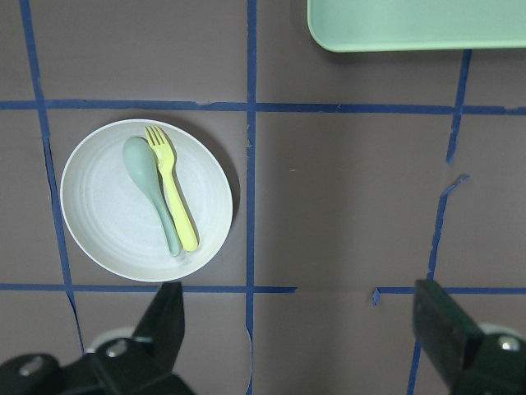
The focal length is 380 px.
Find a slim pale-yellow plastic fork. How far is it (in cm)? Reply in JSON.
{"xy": [158, 140], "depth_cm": 43.7}
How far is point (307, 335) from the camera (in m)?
0.532
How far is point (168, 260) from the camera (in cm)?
48.5
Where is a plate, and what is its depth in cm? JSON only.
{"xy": [112, 221], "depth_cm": 47.2}
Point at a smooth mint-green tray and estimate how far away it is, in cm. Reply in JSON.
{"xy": [342, 25], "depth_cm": 41.3}
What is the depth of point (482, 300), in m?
0.520
